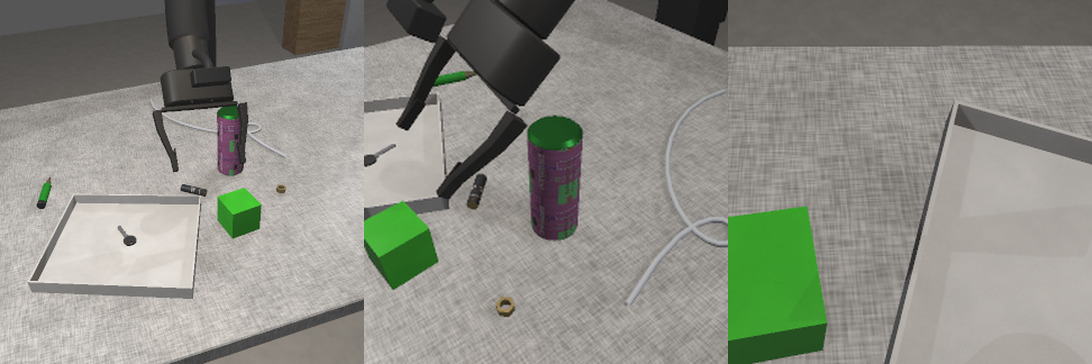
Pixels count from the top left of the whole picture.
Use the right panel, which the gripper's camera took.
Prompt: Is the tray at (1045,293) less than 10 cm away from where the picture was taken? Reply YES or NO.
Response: NO

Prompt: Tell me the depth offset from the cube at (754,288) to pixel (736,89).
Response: 11.9 cm

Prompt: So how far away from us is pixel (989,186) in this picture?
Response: 28.3 cm

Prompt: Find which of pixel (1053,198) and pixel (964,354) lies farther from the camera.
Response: pixel (1053,198)

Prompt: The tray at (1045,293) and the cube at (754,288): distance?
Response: 15.9 cm

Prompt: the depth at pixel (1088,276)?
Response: 26.4 cm

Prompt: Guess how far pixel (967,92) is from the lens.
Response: 32.9 cm

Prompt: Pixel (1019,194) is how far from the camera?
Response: 28.5 cm

